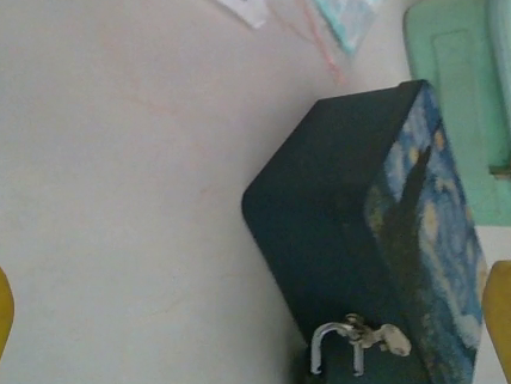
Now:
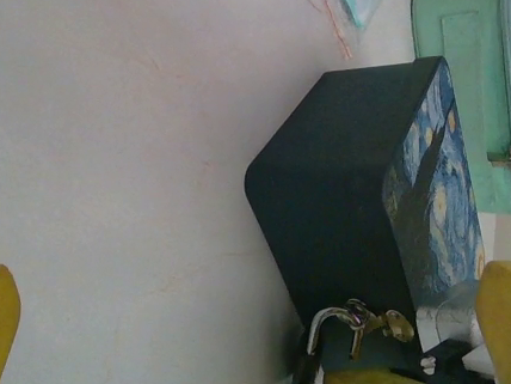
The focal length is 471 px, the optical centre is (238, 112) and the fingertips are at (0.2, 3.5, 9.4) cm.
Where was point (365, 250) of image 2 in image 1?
[356, 266]
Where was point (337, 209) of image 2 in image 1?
[326, 227]
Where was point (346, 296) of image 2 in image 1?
[344, 311]
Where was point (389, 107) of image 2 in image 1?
[373, 129]
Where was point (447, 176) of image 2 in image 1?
[437, 193]
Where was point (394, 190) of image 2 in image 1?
[377, 207]
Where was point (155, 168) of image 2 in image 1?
[154, 196]
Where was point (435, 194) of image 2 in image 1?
[424, 210]
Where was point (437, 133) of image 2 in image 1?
[423, 152]
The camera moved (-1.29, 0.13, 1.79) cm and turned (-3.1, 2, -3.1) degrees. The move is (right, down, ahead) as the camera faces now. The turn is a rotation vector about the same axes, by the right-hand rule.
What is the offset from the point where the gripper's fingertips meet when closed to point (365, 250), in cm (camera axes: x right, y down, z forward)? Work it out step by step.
Match in image 1: (356, 266)
Lens distortion: small
Without the rotation = (356, 266) rotated by (3.1, -2, 3.1) degrees = (329, 243)
Parallax in x = 329 − 365 = -36 px
Pixels from centre = 329 − 238 = 91 px
Depth = (focal length × move right − pixels from centre × move ahead) / parallax = (471 × (-1.29) − 91 × 1.79) / (-36) = (-607.59 − 162.89) / (-36) = -770.48 / (-36) = 21.4 cm
Right of the camera = (x − centre x) × depth / focal length = (365 − 238) × 21.4 / 471 = 5.8 cm
Down from the camera = (y − centre y) × depth / focal length = (250 − 112) × 21.4 / 471 = 6.3 cm
From the fingertips = (right, down, depth) − fingertips = (5.8, 6.3, 21.4) − (0.2, 3.5, 9.4) = (5.6, 2.8, 12.0) cm
Would the fingertips close on that exact spot? no
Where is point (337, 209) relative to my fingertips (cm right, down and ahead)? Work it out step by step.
Match in image 1: (326, 227)
Lens distortion: small
Without the rotation = (326, 227) rotated by (3.1, -2, 3.1) degrees = (303, 204)
Parallax in x = 303 − 337 = -34 px
Pixels from centre = 303 − 238 = 65 px
Depth = (focal length × move right − pixels from centre × move ahead) / parallax = (471 × (-1.29) − 65 × 1.79) / (-34) = (-607.59 − 116.35) / (-34) = -723.94 / (-34) = 21.3 cm
Right of the camera = (x − centre x) × depth / focal length = (337 − 238) × 21.3 / 471 = 4.5 cm
Down from the camera = (y − centre y) × depth / focal length = (209 − 112) × 21.3 / 471 = 4.4 cm
From the fingertips = (right, down, depth) − fingertips = (4.5, 4.4, 21.3) − (0.2, 3.5, 9.4) = (4.3, 0.9, 11.9) cm
Would the fingertips close on that exact spot? no
